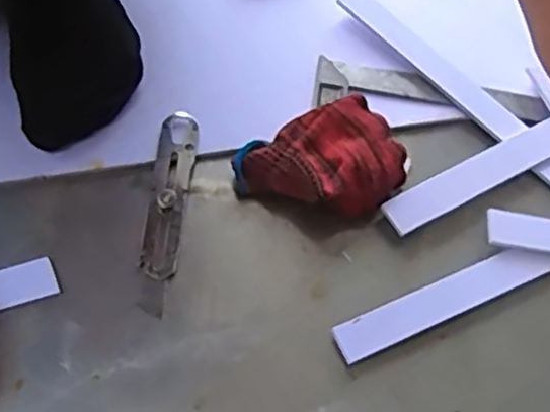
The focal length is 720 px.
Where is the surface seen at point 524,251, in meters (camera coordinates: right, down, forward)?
(0.176, 0.032, 0.513)

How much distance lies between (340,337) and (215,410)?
93 millimetres

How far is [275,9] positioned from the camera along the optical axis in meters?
0.631

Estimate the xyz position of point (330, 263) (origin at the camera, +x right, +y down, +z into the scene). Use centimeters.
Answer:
(3.9, 4.1, 51.2)

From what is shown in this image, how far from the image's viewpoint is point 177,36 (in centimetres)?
64.4

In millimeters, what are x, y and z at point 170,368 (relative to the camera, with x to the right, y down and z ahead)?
(-67, 105, 466)

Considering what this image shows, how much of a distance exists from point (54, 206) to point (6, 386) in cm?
12.8

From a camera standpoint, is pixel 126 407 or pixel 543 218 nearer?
pixel 126 407

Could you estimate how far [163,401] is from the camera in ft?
1.492

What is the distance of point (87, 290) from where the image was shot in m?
0.477

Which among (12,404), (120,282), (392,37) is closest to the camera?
(12,404)

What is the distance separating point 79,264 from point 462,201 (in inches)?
10.92

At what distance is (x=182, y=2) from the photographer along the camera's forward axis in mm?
648

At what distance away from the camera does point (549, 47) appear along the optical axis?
24.3 cm

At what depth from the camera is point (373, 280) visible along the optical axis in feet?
1.656

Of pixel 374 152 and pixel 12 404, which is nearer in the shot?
pixel 12 404

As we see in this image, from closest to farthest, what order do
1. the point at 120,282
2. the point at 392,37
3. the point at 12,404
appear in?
the point at 12,404 → the point at 120,282 → the point at 392,37

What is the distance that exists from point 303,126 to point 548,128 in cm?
20.1

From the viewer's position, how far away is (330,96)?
57.0 centimetres

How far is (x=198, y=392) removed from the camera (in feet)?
1.515

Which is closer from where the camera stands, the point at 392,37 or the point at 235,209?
the point at 235,209

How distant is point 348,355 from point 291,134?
16.1cm

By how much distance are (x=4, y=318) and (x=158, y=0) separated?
332 millimetres
